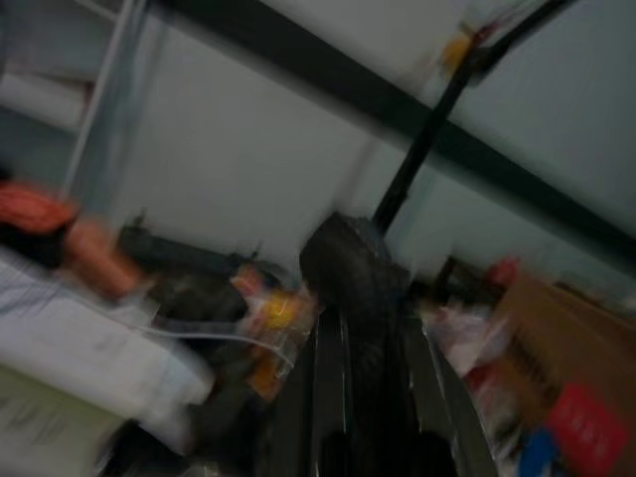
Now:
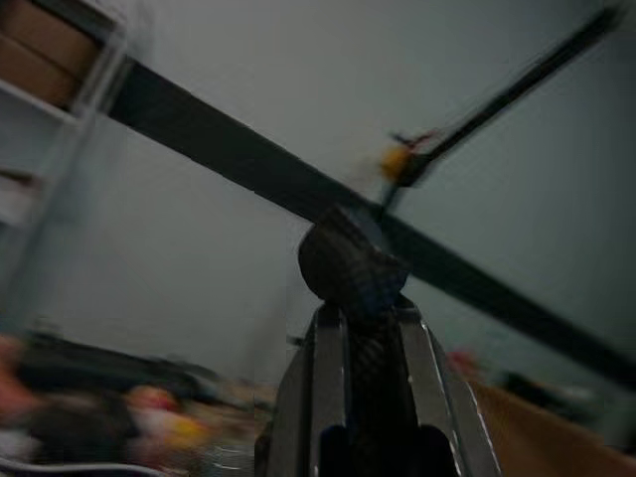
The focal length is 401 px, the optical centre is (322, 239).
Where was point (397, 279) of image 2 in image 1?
on the gripper
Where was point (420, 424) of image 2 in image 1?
on the gripper
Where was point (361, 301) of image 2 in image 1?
on the gripper
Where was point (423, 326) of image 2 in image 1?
on the gripper
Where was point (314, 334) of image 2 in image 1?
on the gripper
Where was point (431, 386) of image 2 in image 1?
on the gripper
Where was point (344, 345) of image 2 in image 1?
on the gripper
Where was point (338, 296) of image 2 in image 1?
on the gripper
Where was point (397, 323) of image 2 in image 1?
on the gripper
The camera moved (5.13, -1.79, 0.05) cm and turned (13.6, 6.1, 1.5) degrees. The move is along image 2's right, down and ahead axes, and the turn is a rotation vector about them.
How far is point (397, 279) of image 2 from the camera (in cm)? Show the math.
In image 1: it moves with the camera, so can't triangulate
Depth ≈ 8.8 cm
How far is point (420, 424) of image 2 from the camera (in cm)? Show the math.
In image 1: it moves with the camera, so can't triangulate
Depth ≈ 6.5 cm
